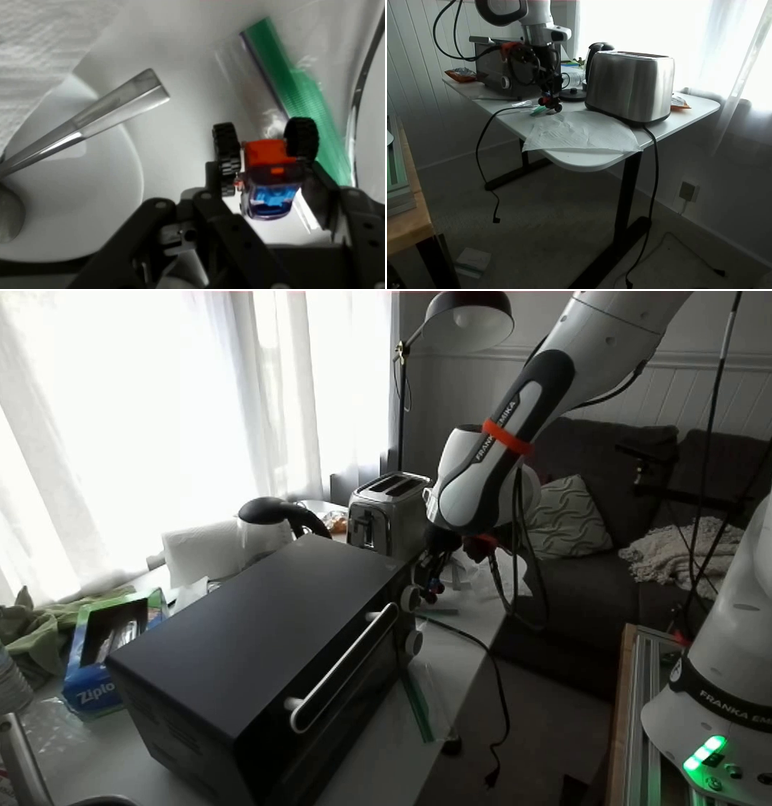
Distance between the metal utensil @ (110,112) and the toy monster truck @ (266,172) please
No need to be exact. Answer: 4 in.
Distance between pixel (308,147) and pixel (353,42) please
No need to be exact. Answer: 3 in.
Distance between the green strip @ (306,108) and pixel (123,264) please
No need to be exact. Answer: 5 in.
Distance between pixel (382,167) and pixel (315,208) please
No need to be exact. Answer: 4 in.
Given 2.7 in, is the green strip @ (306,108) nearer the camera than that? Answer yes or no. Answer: No.
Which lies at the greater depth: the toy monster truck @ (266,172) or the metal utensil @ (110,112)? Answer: The metal utensil.
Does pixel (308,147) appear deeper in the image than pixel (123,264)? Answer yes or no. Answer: Yes.
